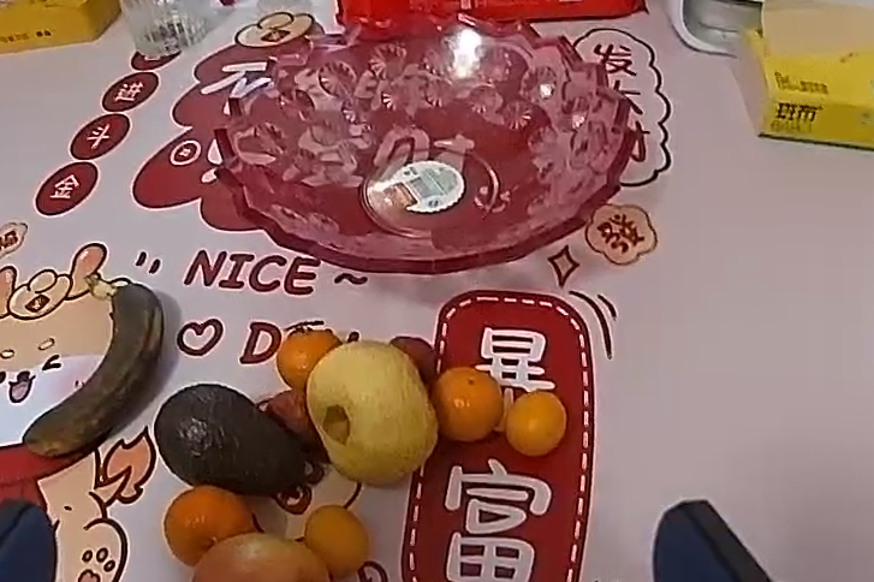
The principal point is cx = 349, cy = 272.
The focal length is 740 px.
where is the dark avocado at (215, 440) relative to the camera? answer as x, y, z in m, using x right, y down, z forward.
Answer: (-0.070, 0.074, 0.362)
